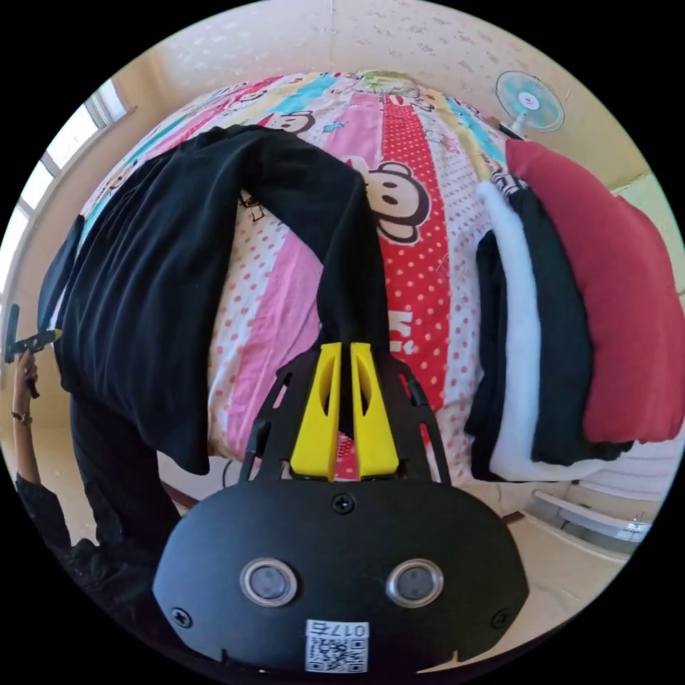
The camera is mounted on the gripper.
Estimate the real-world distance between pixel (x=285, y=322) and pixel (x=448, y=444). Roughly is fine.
25 centimetres

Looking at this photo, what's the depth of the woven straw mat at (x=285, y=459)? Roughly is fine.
There isn't a woven straw mat in this view.

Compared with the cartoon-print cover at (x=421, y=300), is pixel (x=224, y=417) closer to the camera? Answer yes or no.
Yes

